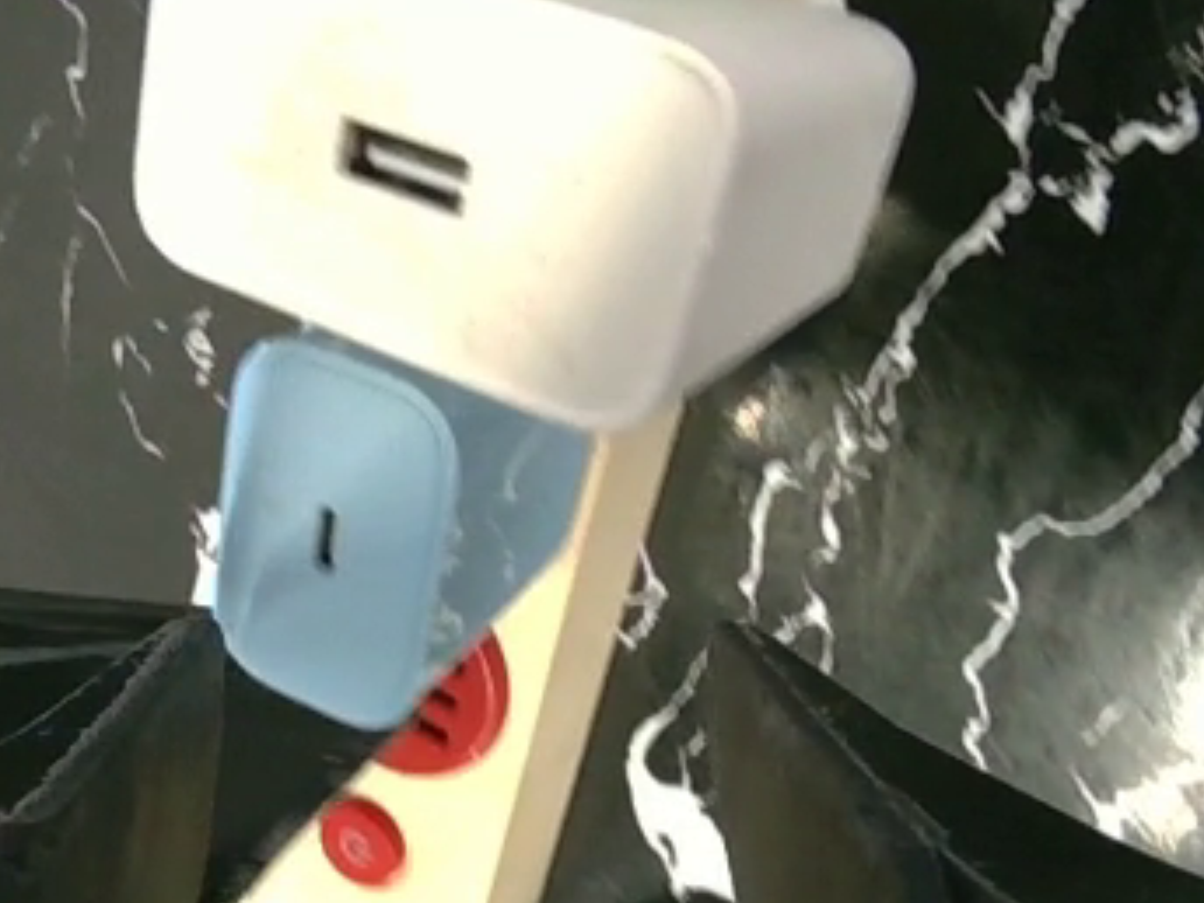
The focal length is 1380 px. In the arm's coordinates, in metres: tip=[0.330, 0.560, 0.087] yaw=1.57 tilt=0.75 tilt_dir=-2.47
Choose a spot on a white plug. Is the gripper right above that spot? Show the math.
White plug: at (551, 169)
Where the gripper would land: (523, 612)
Gap right in the image ~ 0.022 m
Gap up in the image ~ 0.055 m
Image right, in the arm's axes = (cos(yaw), sin(yaw)) = (cos(1.57), sin(1.57)) = (0.001, 1.000)
Image up, in the arm's axes = (-sin(yaw), cos(yaw)) = (-1.000, 0.001)
Move = gap right * image right + gap up * image up = 0.022 * (0.001, 1.000) + 0.055 * (-1.000, 0.001) = (-0.055, 0.022) m
New position = tip + move = (0.330, 0.560) + (-0.055, 0.022) = (0.275, 0.582) m
Distance to move = sqrt((-0.055)**2 + 0.022**2) = 0.059 m
Lined up (within 0.02 m)? 0.059 >= 0.02, so no
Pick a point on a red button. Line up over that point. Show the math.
Red button: at (365, 848)
Where the gripper would land: (523, 612)
Gap right in the image ~ -0.041 m
Gap up in the image ~ -0.059 m
Image right, in the arm's axes = (cos(yaw), sin(yaw)) = (cos(1.57), sin(1.57)) = (0.001, 1.000)
Image up, in the arm's axes = (-sin(yaw), cos(yaw)) = (-1.000, 0.001)
Move = gap right * image right + gap up * image up = -0.041 * (0.001, 1.000) + (-0.059) * (-1.000, 0.001) = (0.059, -0.041) m
New position = tip + move = (0.330, 0.560) + (0.059, -0.041) = (0.389, 0.519) m
Distance to move = sqrt(0.059**2 + (-0.041)**2) = 0.072 m
Lined up before moving (within 0.02 m)? 0.072 >= 0.02, so no
